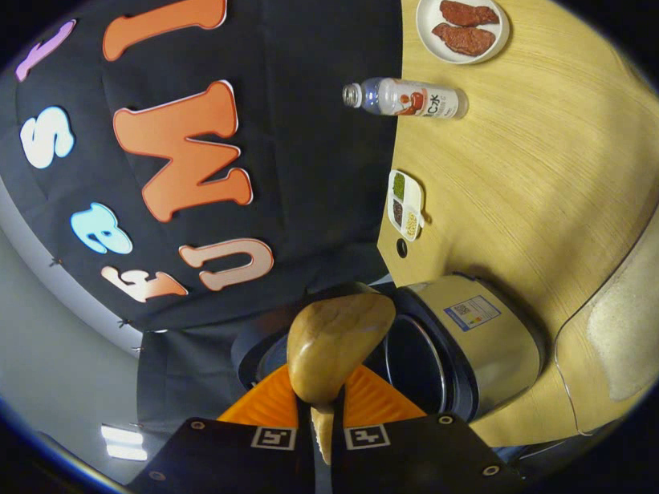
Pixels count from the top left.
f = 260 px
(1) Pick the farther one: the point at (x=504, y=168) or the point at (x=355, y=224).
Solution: point at (x=355, y=224)
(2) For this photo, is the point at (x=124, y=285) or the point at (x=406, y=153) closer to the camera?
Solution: point at (x=406, y=153)
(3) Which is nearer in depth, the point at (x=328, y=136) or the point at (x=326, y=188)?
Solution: point at (x=328, y=136)
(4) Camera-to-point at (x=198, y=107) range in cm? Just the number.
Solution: 44.5
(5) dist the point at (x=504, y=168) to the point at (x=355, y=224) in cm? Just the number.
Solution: 56.9
